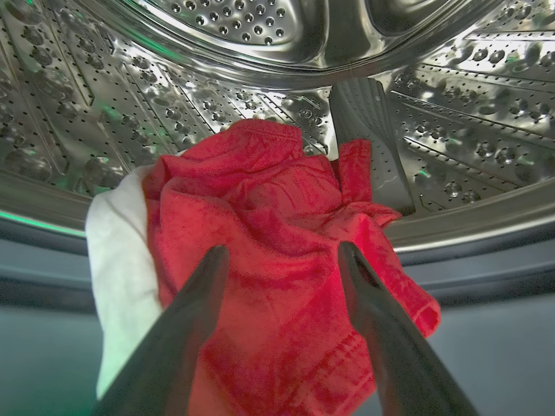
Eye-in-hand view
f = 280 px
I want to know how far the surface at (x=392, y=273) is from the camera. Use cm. Estimated at 12.7 centimeters.
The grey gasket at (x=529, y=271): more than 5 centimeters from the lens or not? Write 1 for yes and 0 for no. 1
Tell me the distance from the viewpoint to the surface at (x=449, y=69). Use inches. Close to 10.9 inches.
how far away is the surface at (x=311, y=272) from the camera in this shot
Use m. 0.142 meters or so.
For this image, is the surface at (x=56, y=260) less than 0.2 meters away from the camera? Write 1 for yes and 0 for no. 1
